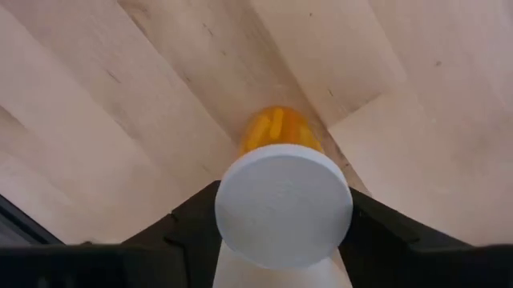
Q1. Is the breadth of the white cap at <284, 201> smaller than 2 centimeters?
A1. No

